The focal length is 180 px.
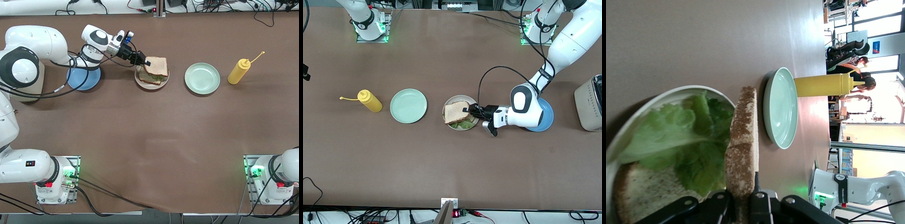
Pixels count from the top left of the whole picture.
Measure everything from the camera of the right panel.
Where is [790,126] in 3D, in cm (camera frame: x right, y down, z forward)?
(10.1, 3.5, 54.1)

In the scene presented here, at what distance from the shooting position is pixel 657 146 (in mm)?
164

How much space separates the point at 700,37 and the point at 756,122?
0.498 feet

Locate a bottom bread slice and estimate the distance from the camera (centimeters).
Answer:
(639, 191), 15.3 centimeters

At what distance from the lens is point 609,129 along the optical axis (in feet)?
0.494

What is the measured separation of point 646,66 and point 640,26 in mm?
37

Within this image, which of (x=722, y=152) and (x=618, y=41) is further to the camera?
(x=722, y=152)

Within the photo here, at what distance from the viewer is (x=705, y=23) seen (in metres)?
0.250

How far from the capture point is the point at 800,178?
27.20 inches

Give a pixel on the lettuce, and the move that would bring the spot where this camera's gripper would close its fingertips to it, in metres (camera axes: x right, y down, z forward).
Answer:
(681, 140), offset (-0.066, -0.036, 0.018)

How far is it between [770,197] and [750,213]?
35 millimetres

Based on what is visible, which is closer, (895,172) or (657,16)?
(657,16)

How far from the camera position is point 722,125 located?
0.713 ft

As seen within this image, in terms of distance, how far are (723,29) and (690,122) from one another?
171 mm

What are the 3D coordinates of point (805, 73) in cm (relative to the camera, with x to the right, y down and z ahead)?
(20.7, -17.4, 76.7)

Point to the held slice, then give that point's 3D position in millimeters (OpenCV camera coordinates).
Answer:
[743,149], at (-9, 24, 121)

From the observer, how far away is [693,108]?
203 mm

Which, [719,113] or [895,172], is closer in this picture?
[719,113]

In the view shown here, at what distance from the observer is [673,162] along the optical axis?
17.9cm

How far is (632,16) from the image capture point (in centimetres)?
16.6
